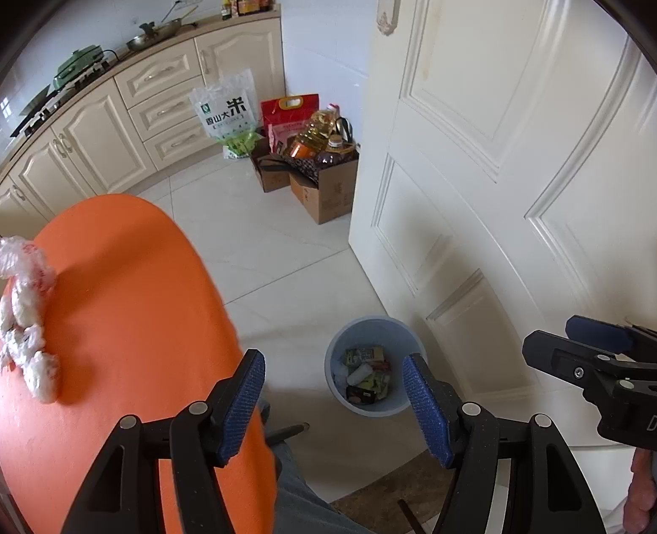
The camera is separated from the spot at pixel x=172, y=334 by 15 cm.
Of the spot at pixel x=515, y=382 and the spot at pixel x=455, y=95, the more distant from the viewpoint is the spot at pixel x=515, y=382.
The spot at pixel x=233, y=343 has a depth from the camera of 16 cm.
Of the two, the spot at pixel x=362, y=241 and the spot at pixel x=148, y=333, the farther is the spot at pixel x=362, y=241.
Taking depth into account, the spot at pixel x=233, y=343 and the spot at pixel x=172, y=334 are 4 cm apart.
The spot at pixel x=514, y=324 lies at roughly 33 cm from the camera.
